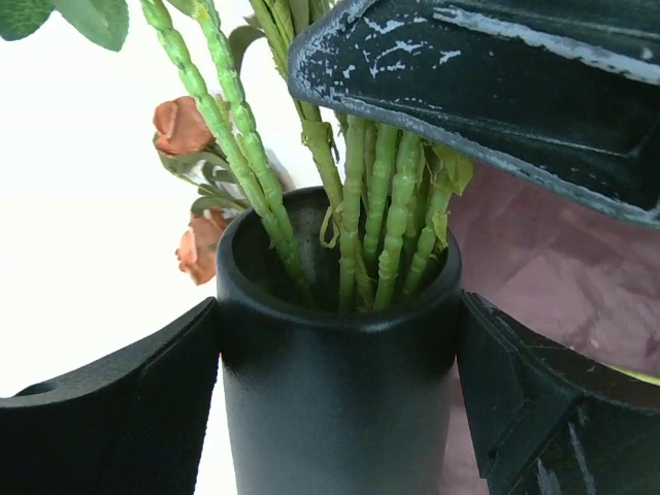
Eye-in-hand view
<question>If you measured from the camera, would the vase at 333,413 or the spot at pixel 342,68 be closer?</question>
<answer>The spot at pixel 342,68, I think.</answer>
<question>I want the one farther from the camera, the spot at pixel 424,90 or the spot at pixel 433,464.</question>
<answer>The spot at pixel 433,464 lies farther out.</answer>
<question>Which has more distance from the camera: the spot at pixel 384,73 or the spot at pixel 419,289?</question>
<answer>The farther one is the spot at pixel 419,289.</answer>
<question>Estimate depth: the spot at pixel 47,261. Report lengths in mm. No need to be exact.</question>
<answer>365 mm or so.</answer>
